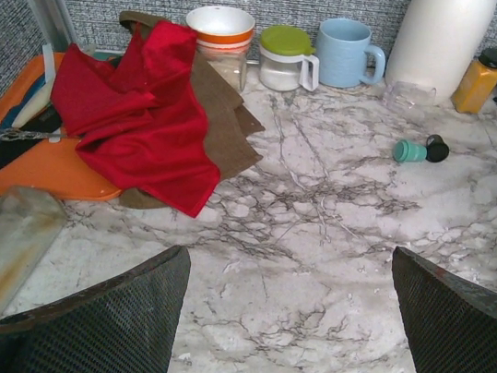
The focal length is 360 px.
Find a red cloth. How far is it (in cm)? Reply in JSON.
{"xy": [138, 115], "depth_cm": 48.2}
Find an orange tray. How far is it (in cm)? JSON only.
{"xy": [52, 167], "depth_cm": 47.4}
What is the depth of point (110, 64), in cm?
58.6
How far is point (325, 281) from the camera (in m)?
0.426
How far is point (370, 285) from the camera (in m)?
0.429
